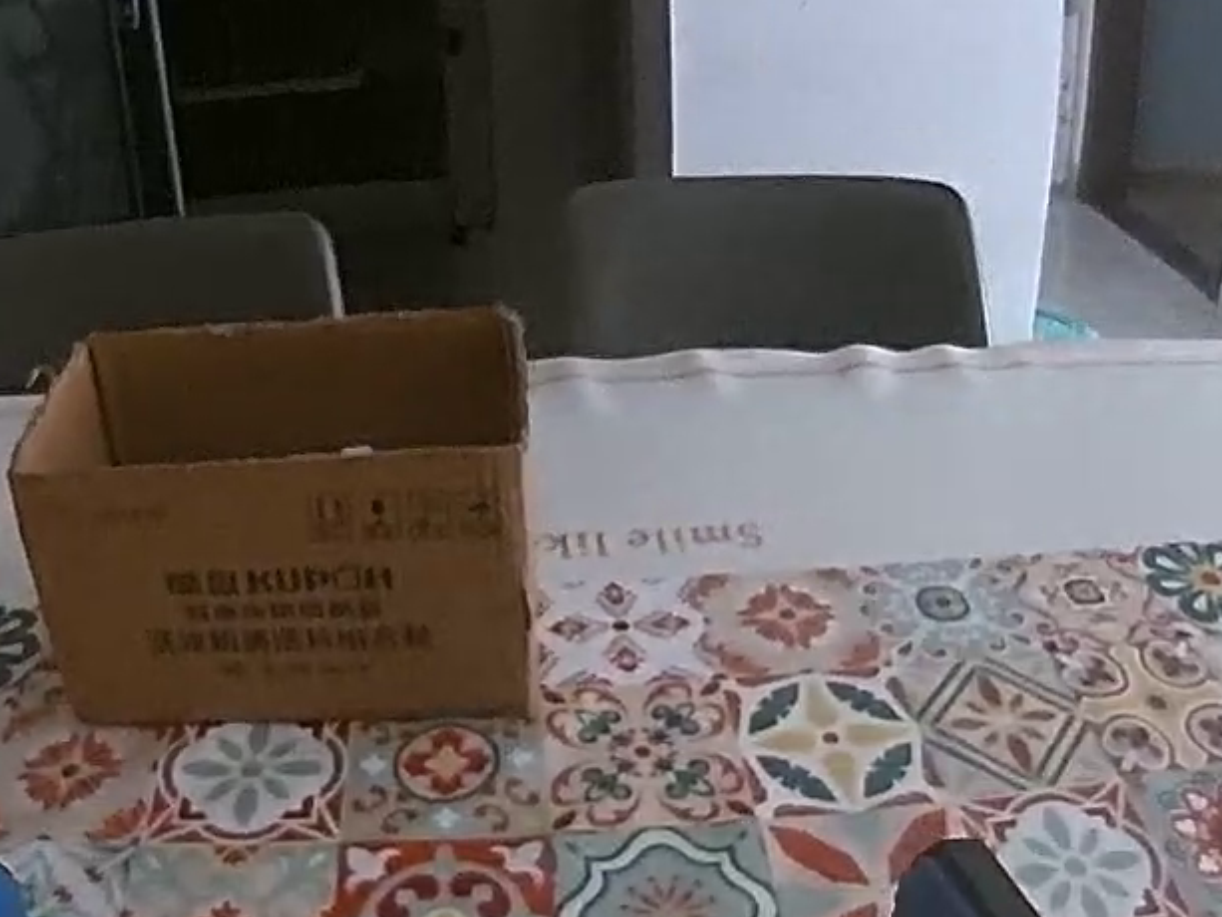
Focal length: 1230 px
<question>Give your best guess for how wide the cardboard box near (264, 521) is.
A: 23.0 cm
B: 42.9 cm</question>
<answer>A: 23.0 cm</answer>
<question>Estimate the camera's range to the cardboard box near (264, 521).
A: 53.6 cm
B: 28.7 cm</question>
<answer>A: 53.6 cm</answer>
<question>If I'm looking through this camera, how far away is the patterned cloth near (1185, 736)?
A: 25.3 cm
B: 53.7 cm</question>
<answer>B: 53.7 cm</answer>
